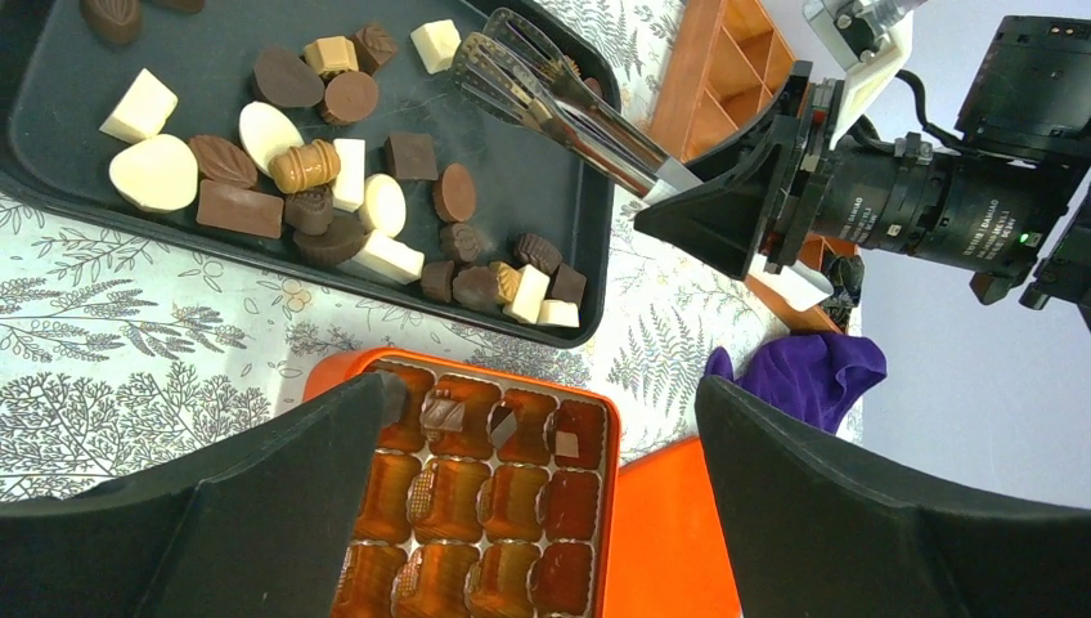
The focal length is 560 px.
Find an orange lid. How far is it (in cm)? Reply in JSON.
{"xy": [668, 567], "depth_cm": 45.5}
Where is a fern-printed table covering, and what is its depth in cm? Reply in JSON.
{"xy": [165, 341], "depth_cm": 25.0}
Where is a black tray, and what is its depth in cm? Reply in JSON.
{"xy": [66, 74], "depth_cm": 23.6}
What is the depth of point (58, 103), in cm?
23.3
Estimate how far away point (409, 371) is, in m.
0.284
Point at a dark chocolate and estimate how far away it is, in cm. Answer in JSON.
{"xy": [243, 211], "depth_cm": 26.1}
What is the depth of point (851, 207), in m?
0.291
